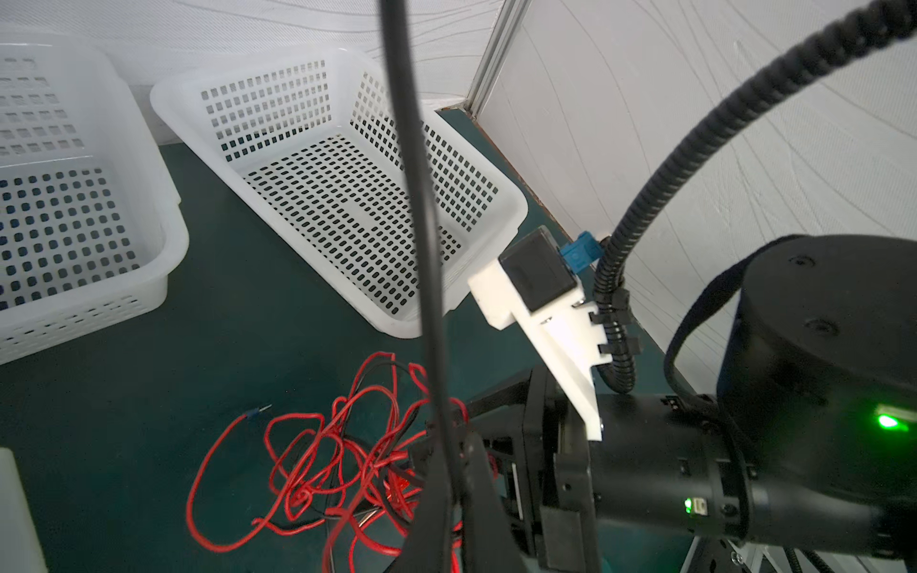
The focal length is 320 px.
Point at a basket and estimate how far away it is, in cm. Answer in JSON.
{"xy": [93, 233], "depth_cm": 31.7}
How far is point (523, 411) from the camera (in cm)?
16.8
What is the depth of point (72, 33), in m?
0.29
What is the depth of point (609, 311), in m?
0.13
